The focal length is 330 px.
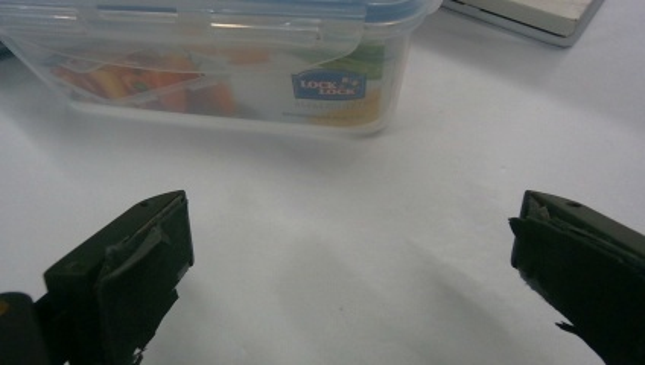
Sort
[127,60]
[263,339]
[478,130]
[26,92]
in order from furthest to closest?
1. [26,92]
2. [478,130]
3. [127,60]
4. [263,339]

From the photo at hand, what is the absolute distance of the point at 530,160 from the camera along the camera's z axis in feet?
0.479

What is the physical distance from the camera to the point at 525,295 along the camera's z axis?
116 millimetres

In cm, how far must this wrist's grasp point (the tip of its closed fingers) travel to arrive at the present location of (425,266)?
4.0

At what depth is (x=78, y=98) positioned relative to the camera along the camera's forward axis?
170 millimetres

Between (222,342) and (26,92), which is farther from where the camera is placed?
(26,92)

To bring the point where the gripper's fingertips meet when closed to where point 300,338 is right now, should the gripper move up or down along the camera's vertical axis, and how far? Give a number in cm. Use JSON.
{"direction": "down", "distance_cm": 4.7}

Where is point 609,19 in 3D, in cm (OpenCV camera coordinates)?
(16.8, -9.6, 19.3)

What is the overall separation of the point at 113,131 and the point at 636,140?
250 millimetres

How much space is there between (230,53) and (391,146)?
0.263ft

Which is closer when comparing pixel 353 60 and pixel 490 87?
pixel 353 60

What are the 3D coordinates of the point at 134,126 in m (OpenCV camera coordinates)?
(-0.097, -0.028, 0.170)

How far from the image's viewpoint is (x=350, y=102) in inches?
5.59

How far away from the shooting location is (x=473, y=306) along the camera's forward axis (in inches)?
4.52

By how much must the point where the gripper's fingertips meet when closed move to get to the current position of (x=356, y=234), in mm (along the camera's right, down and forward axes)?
(5, 14, 19)

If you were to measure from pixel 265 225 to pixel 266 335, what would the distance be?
0.042m

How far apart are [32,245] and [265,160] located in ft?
0.337

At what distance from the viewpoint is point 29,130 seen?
0.172 m

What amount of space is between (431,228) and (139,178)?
0.131 metres

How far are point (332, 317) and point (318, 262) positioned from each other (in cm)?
2.0

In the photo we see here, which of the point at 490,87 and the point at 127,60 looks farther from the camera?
the point at 490,87

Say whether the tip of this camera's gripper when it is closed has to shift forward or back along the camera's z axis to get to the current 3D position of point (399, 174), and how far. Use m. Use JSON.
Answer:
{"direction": "forward", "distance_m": 0.034}

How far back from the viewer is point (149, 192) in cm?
14.8

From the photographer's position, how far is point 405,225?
0.436 ft

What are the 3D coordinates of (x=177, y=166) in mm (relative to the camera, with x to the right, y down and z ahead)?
(-68, -7, 155)

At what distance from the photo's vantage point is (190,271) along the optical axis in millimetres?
127

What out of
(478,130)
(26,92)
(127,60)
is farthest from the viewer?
(26,92)
